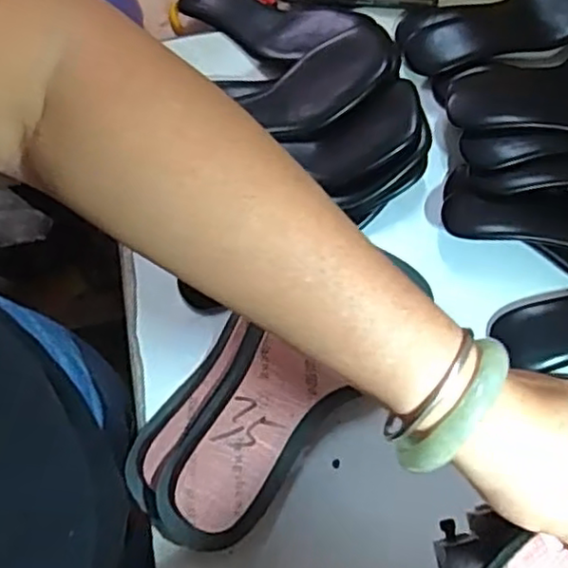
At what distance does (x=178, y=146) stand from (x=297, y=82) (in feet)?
1.033

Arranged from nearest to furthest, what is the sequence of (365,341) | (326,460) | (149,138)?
1. (149,138)
2. (365,341)
3. (326,460)

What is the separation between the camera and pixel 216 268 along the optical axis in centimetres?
26.9

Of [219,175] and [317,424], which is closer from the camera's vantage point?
[219,175]

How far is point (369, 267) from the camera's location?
0.272 meters

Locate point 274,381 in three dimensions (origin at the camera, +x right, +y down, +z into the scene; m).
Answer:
(-0.005, 0.067, 0.483)

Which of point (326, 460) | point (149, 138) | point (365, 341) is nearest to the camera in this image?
point (149, 138)

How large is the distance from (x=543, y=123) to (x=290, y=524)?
364 mm

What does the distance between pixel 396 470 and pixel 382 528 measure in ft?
0.130

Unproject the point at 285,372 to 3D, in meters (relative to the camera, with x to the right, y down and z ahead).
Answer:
(0.003, 0.061, 0.481)

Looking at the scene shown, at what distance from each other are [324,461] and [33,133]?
0.335m

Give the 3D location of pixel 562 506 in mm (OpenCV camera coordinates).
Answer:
(119, 94, 280)

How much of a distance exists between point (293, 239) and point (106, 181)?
0.242 ft

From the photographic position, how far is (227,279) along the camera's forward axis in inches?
10.70

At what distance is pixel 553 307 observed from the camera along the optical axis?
1.669 ft

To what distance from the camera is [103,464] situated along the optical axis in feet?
1.477

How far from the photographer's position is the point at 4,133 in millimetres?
252

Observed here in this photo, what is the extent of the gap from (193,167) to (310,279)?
0.064 metres

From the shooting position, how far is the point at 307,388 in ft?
1.571

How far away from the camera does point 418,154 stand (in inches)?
20.25

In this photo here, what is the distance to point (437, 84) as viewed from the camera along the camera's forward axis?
1.876 ft

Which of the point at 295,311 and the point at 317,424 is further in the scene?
the point at 317,424

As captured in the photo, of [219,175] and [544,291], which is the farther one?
[544,291]
